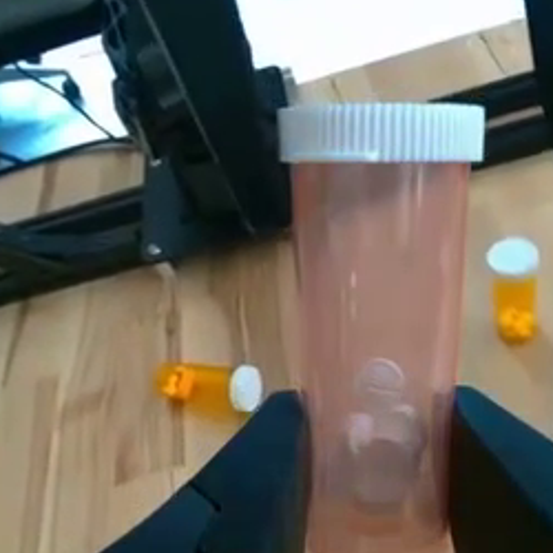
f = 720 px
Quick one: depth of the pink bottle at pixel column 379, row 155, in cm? 8.8 cm
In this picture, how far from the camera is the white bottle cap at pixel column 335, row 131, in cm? 8.8 cm
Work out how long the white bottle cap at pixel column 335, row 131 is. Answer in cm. 2.6 cm
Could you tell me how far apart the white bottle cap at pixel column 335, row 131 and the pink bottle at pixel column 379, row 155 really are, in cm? 0.6 cm
